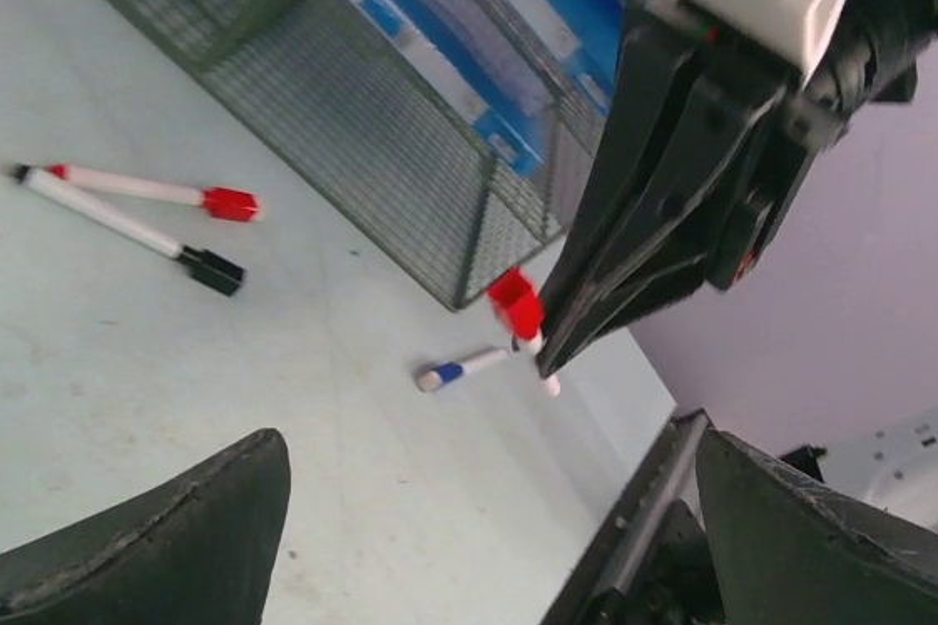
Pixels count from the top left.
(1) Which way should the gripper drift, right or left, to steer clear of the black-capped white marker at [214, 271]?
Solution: Right.
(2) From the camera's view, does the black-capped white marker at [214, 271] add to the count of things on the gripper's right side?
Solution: No.
